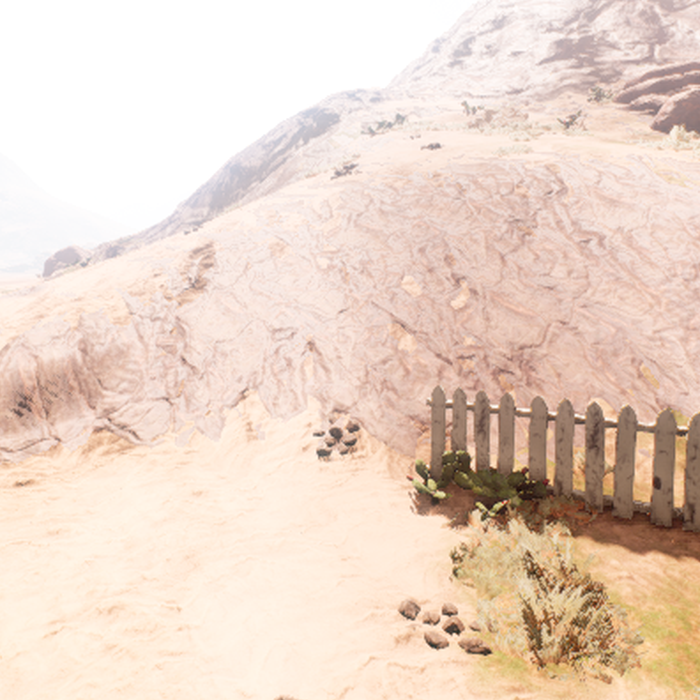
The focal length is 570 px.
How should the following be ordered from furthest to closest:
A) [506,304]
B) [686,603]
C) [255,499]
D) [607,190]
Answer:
1. [607,190]
2. [506,304]
3. [255,499]
4. [686,603]

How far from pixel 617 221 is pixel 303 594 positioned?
329 inches

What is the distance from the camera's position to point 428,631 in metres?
3.78

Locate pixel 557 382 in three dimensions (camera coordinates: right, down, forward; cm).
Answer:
(254, 37, 746)

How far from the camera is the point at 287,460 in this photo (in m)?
6.53

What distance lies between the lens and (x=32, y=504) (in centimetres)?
535

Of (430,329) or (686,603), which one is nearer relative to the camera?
(686,603)

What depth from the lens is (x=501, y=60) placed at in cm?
2935

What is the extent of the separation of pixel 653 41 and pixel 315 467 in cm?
2876

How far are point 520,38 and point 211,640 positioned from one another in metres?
33.6

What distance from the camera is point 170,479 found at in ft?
19.9

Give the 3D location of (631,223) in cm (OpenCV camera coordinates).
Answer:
(457, -212, 975)

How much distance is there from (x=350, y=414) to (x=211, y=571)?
10.1 feet

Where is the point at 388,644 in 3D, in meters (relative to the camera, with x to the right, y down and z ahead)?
(0.21, 1.80, 3.70)

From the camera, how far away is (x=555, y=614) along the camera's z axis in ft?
12.6

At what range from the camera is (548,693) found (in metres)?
3.38

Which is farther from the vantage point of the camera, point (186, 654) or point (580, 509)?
point (580, 509)

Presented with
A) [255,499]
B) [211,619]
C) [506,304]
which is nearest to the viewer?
[211,619]

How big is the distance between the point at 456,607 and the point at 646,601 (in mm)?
1312

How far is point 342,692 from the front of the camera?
3.28 metres

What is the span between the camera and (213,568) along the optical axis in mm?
4371

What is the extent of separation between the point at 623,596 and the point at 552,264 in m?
5.90

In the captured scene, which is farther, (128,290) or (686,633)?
(128,290)
